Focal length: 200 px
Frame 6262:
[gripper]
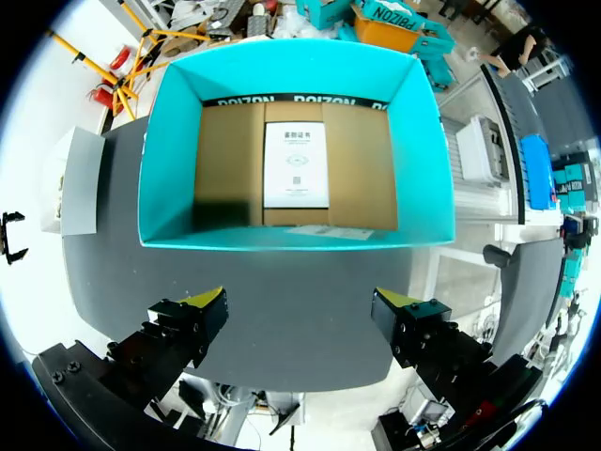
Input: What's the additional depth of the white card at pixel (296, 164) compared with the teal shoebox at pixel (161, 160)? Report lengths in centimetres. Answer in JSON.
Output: {"value_cm": 11.9}
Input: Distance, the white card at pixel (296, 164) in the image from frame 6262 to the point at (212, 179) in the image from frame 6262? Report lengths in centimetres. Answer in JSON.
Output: {"value_cm": 15.8}
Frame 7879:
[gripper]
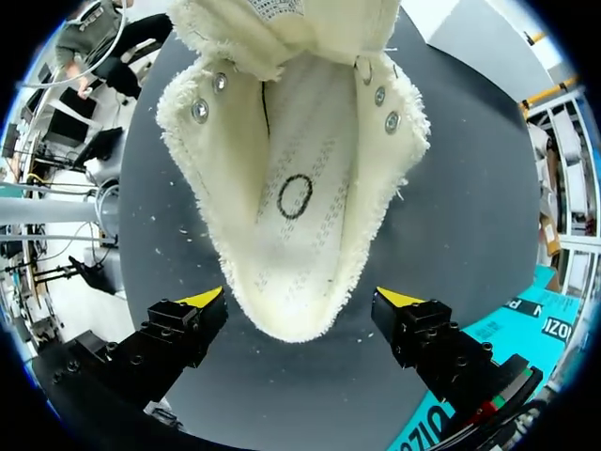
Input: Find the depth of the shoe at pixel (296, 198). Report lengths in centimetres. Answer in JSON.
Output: {"value_cm": 13.9}
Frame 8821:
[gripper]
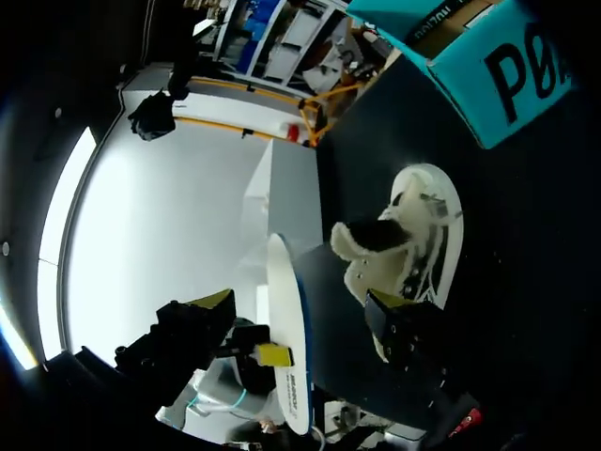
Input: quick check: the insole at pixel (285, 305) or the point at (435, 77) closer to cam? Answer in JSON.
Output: {"value": "insole at pixel (285, 305)"}
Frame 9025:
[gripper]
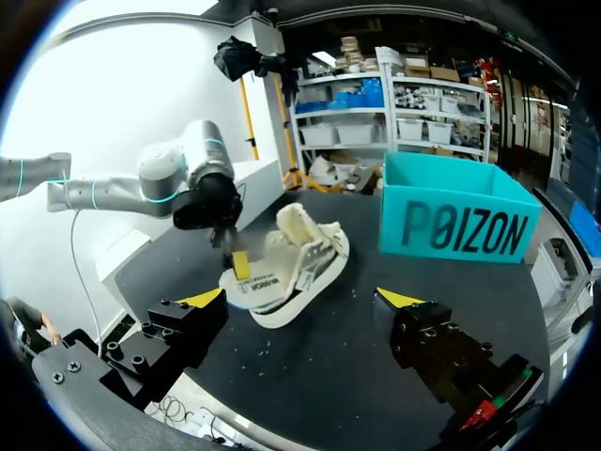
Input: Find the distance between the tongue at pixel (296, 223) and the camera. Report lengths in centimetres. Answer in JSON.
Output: {"value_cm": 34.7}
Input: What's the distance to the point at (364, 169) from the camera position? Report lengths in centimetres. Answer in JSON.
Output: {"value_cm": 205.1}
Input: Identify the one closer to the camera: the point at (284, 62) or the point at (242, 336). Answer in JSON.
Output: {"value": "point at (242, 336)"}
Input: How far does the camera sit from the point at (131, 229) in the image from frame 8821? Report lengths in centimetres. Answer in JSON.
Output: {"value_cm": 122.7}
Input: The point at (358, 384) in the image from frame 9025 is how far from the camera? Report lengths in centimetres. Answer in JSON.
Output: {"value_cm": 19.1}
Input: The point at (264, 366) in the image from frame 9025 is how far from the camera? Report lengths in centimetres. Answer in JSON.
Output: {"value_cm": 23.3}
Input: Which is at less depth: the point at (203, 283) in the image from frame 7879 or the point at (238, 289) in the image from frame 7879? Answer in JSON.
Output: {"value": "point at (238, 289) in the image from frame 7879"}
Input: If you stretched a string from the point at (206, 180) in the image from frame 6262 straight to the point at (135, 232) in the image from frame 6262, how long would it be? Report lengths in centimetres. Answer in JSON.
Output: {"value_cm": 23.0}
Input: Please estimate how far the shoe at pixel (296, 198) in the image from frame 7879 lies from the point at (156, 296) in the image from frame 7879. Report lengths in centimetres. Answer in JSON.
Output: {"value_cm": 16.6}
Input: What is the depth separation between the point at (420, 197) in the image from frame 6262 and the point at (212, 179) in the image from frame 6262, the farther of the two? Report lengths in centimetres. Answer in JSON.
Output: {"value_cm": 6.7}
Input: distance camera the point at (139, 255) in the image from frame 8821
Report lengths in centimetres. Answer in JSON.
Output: {"value_cm": 121.3}
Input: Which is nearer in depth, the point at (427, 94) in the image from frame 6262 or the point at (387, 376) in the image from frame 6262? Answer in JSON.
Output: {"value": "point at (427, 94) in the image from frame 6262"}
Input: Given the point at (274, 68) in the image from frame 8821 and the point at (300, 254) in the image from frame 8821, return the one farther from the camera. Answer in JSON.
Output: {"value": "point at (274, 68) in the image from frame 8821"}
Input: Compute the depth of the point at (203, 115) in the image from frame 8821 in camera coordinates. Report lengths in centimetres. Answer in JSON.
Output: {"value_cm": 182.4}
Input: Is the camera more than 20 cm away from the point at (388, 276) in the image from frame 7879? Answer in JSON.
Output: {"value": false}
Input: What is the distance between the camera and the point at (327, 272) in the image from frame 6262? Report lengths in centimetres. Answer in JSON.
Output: {"value_cm": 34.9}
